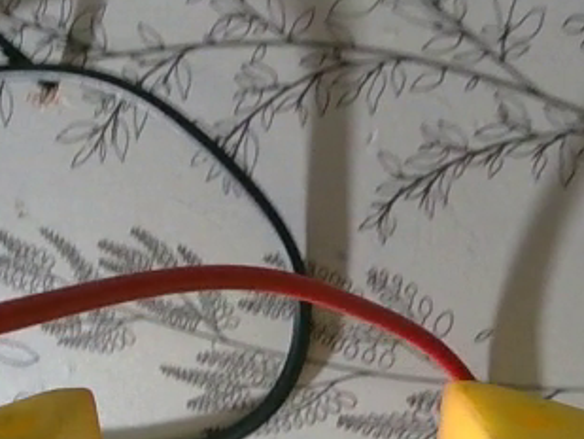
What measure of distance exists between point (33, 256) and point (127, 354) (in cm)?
2.6

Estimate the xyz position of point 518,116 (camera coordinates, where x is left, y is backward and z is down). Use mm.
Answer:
(-37, -121, -17)

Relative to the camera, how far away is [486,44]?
0.395 feet

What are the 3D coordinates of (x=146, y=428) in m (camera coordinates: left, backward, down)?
(0.028, -0.143, 0.039)

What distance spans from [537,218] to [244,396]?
6.0cm

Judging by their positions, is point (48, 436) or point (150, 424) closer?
point (48, 436)

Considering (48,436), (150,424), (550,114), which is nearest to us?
(48,436)

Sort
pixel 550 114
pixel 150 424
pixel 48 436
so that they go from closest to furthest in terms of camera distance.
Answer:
1. pixel 48 436
2. pixel 550 114
3. pixel 150 424

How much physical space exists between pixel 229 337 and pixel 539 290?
54 mm

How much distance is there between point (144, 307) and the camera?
0.456 feet

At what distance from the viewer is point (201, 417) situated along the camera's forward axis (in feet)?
0.46

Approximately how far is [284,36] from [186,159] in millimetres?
28

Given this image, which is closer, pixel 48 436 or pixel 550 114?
pixel 48 436

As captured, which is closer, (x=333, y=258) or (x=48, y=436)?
(x=48, y=436)

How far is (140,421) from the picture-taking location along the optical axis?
143 mm

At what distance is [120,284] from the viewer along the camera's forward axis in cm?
13.1

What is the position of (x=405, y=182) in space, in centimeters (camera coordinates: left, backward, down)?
(-1.9, -12.7, -0.6)

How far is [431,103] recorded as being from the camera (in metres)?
0.12

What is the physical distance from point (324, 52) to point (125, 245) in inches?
2.01

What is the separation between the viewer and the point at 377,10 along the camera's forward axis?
123 millimetres

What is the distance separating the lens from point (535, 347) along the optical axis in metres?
0.13

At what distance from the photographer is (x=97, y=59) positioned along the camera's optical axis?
13.3 centimetres

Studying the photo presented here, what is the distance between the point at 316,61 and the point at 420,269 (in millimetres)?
40
